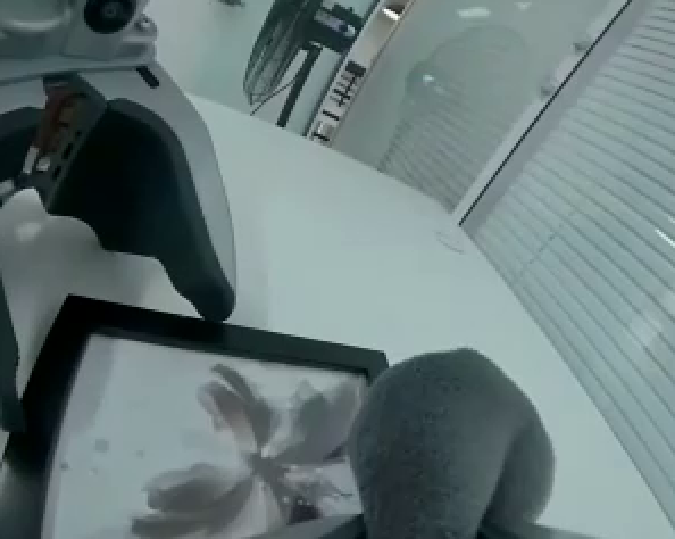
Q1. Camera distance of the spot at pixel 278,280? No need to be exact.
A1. 0.22m

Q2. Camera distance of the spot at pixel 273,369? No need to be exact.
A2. 0.14m

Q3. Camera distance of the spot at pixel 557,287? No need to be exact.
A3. 0.40m

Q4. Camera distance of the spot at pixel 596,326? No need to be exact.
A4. 0.33m

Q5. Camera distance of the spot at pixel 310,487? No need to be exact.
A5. 0.10m

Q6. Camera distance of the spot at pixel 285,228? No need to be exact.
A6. 0.28m

